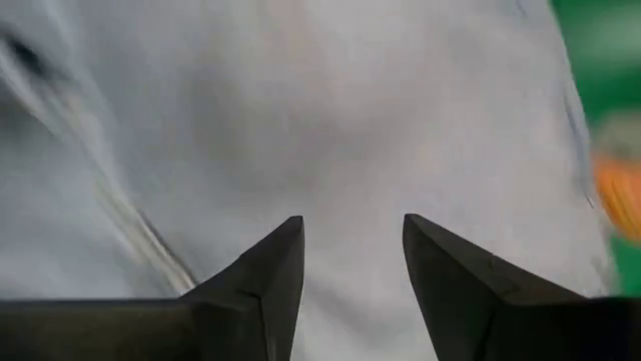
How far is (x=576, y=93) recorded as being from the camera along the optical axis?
194mm

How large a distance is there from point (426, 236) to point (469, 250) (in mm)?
12

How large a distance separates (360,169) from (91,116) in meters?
0.128

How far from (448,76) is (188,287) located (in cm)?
17.3

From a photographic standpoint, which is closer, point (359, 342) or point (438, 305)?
point (438, 305)

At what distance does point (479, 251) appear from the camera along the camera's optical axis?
0.257ft

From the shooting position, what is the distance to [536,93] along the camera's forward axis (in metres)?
0.187

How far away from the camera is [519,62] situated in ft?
0.601

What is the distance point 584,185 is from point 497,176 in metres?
0.063

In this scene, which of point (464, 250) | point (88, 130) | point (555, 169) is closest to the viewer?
point (464, 250)

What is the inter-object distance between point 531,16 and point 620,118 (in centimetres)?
9.3

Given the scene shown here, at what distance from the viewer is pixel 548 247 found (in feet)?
0.651

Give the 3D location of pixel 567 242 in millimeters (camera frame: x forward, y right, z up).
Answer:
(201, 154, -38)

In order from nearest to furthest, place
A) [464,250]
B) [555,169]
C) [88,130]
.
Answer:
1. [464,250]
2. [88,130]
3. [555,169]

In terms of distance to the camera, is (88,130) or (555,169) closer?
(88,130)

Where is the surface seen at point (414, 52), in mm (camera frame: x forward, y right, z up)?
(168, 48, 67)

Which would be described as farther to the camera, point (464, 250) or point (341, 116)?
point (341, 116)

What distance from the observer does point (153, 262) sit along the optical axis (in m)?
0.155

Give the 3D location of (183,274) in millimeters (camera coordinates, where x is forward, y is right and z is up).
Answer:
(159, -68, -45)

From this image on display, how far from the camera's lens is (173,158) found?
152 millimetres

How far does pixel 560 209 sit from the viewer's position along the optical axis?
0.198 m

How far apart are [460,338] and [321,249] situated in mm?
106

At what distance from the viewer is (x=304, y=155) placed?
6.43 inches
